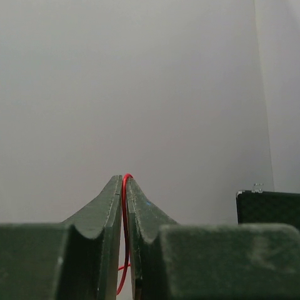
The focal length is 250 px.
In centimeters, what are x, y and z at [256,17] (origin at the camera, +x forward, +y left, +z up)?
(75.8, -31.3, 39.5)

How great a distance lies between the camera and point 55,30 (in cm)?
53.1

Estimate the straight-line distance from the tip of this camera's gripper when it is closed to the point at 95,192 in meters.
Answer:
0.50

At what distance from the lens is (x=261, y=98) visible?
2.724ft

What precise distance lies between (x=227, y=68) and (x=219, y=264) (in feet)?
2.61

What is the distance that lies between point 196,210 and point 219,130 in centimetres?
26.1

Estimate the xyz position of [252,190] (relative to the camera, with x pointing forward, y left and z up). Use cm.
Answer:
(74.1, -29.8, -11.9)

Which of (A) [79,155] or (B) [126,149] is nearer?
(A) [79,155]

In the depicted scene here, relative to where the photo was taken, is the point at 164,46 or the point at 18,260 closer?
the point at 18,260

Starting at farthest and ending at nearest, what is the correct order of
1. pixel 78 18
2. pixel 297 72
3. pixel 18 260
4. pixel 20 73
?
1. pixel 297 72
2. pixel 78 18
3. pixel 20 73
4. pixel 18 260

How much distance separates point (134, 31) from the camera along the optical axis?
61.0 centimetres

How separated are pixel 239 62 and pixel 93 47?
1.475 ft

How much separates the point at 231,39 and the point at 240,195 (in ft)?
1.51

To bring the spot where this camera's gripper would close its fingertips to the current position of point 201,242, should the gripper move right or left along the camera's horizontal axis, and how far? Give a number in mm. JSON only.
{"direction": "right", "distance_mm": 23}

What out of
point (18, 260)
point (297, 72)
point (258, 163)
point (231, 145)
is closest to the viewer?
point (18, 260)

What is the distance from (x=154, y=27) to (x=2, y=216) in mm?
591

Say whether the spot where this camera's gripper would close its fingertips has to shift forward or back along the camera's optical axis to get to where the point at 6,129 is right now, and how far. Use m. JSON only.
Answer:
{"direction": "forward", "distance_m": 0.358}

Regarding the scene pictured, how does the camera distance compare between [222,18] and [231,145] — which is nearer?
[222,18]

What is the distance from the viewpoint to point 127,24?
59.9cm

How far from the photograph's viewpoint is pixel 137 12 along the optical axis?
0.61 meters

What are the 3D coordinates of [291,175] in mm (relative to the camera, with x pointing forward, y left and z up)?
(842, -461, -83)

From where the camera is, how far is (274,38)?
728mm

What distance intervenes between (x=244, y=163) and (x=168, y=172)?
11.49 inches

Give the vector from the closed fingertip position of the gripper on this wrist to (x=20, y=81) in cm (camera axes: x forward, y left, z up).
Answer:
(36.1, 26.7, 16.9)

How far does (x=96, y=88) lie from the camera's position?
1.923ft

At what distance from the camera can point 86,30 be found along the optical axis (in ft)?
1.83

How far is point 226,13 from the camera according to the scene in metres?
0.72
